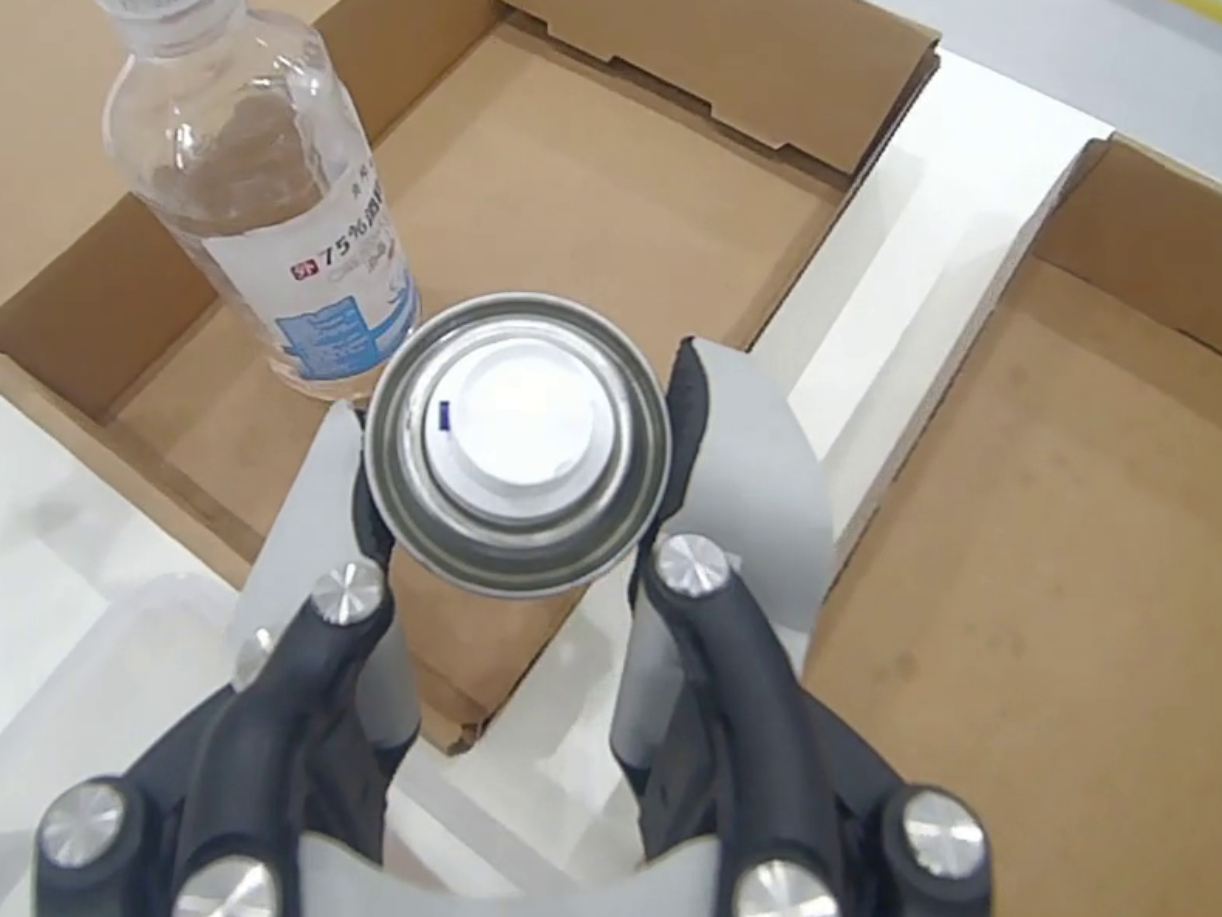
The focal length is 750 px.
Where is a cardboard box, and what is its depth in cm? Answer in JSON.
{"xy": [607, 107], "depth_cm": 36.2}
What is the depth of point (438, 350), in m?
0.10
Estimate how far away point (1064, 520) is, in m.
0.28
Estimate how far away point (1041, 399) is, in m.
0.30
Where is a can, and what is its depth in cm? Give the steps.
Position in the image: (517, 441)
Opposite edges: (365, 445), (669, 445)
Size in the image = 669 - 365 = 304 px
Physical size ~ 3.8 cm
Distance = focal length * physical size / size in the image = 750 * 3.8 / 304 = 9.4 cm
